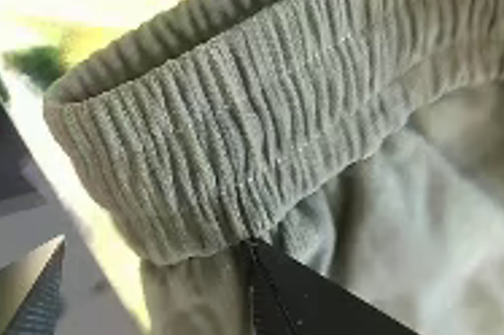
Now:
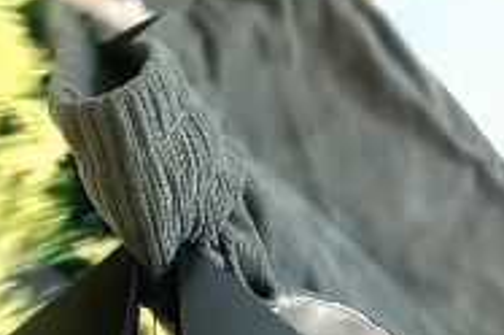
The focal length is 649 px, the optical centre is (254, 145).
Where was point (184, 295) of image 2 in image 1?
on the gripper
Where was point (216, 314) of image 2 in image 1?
on the gripper
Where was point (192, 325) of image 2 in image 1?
on the gripper
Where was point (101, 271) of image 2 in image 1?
on the gripper
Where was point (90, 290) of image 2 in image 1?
on the gripper
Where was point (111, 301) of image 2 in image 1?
on the gripper
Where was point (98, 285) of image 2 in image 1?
on the gripper
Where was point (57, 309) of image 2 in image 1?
on the gripper
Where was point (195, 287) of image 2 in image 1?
on the gripper
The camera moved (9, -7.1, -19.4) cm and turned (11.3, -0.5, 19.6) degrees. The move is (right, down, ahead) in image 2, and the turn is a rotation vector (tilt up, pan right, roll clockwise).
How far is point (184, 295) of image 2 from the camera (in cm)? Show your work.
Same point in image 1: it moves with the camera, so can't triangulate
Depth ≈ 12.6 cm
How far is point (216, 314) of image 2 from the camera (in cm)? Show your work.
Same point in image 1: it moves with the camera, so can't triangulate
Depth ≈ 11.5 cm
